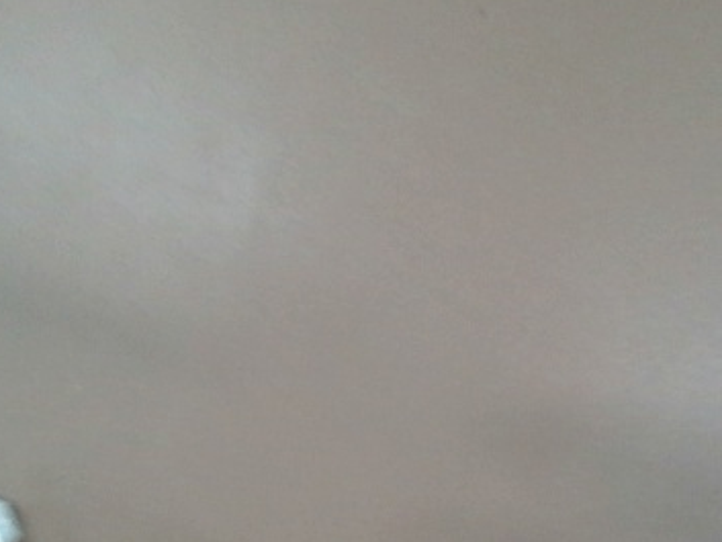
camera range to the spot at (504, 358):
45.8 cm
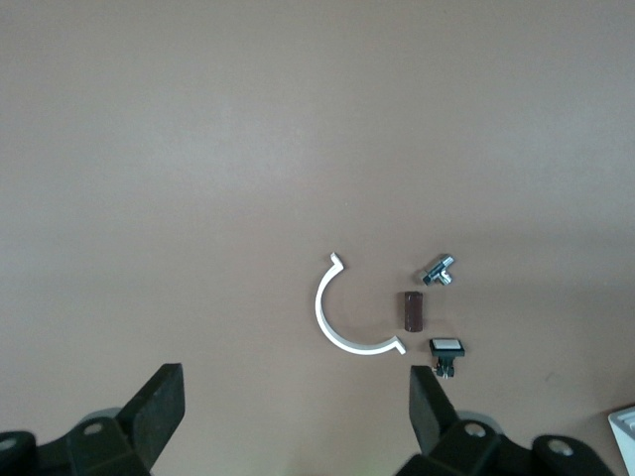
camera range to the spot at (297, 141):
61.4 cm
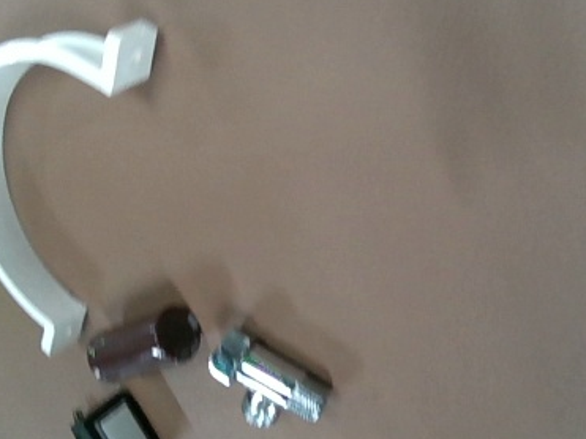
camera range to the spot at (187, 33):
26.3 cm
